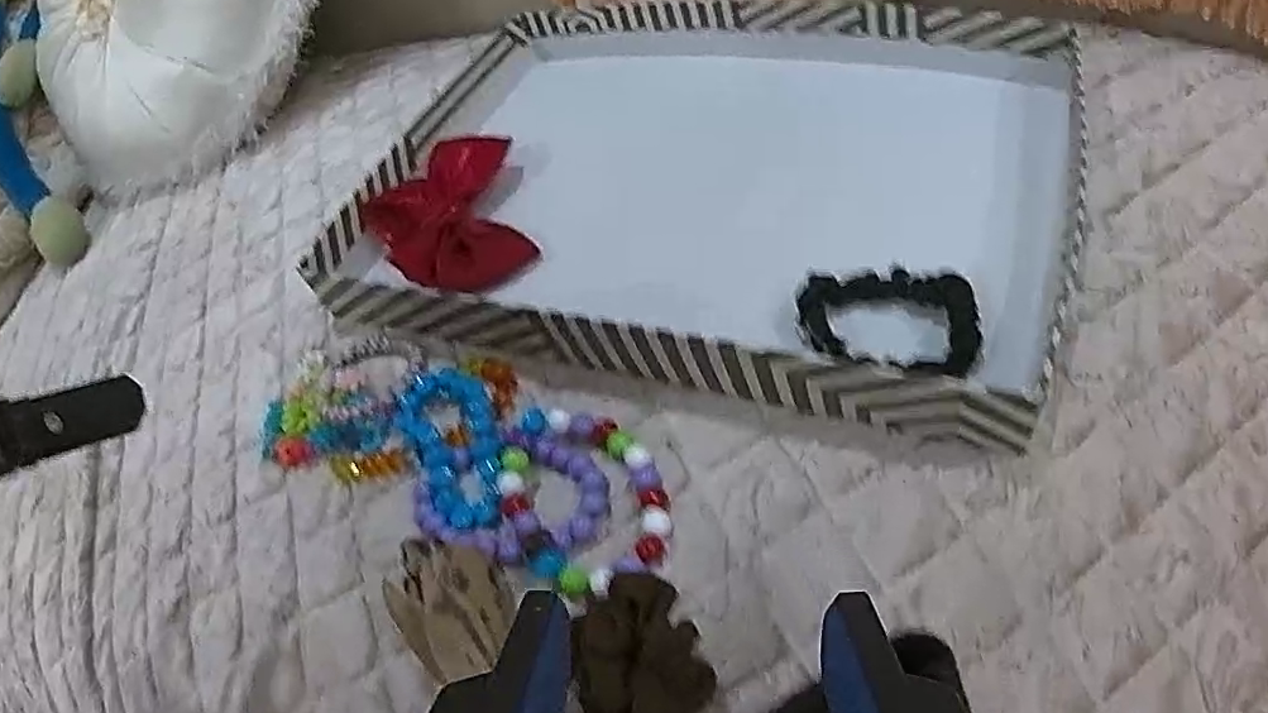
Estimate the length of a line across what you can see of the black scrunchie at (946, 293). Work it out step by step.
Real size ≈ 6.6 cm
Edges: (797, 312), (980, 326)
Size in pixels = √((980 − 797)² + (326 − 312)²) = 184 px
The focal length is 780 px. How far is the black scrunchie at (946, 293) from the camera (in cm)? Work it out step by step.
Distance = focal length × real size ÷ size in pixels = 780 × 6.6 ÷ 184 = 28.0 cm
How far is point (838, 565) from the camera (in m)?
0.235
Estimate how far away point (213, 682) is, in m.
0.261
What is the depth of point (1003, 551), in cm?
22.4
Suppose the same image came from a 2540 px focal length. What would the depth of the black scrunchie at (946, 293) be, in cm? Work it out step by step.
Distance = focal length × real size ÷ size in pixels = 2540 × 6.6 ÷ 184 = 91.1 cm
